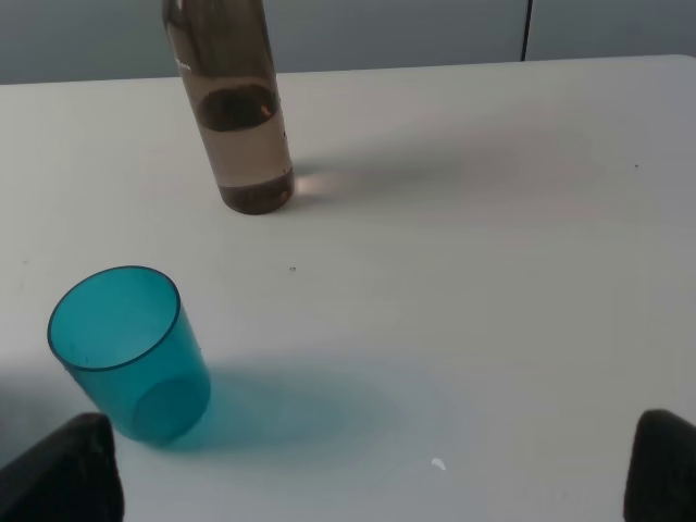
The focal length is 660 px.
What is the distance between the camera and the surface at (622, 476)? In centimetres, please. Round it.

38 centimetres

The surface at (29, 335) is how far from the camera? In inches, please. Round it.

18 inches

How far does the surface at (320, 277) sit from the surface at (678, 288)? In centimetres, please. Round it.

25 centimetres

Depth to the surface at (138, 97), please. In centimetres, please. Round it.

61 centimetres

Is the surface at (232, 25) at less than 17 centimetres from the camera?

no

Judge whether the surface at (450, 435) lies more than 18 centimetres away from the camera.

yes

